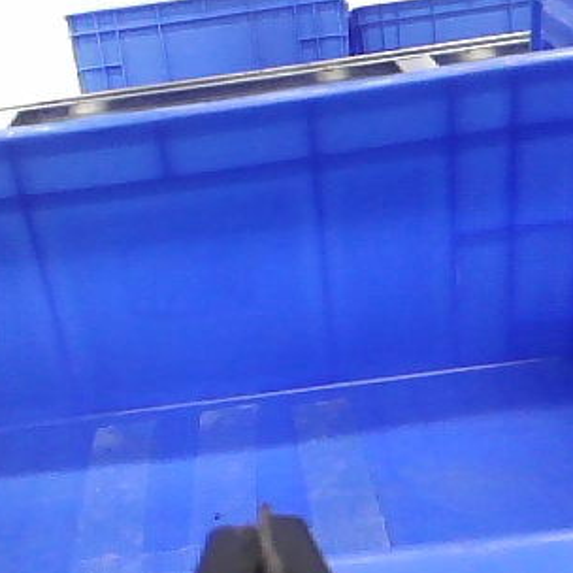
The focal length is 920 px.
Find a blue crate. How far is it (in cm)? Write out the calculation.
Location: (278, 25)
Endpoints: (76, 54), (345, 16)
Apparent span = √((345 − 76)² + (54 − 16)²) = 272 px
Real span ≈ 38.9 cm
Distance from the camera = focal length × real span / apparent span = 920 × 38.9 / 272 = 131.6 cm
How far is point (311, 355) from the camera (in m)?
0.48
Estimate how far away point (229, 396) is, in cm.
48.9
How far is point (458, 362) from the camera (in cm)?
48.3
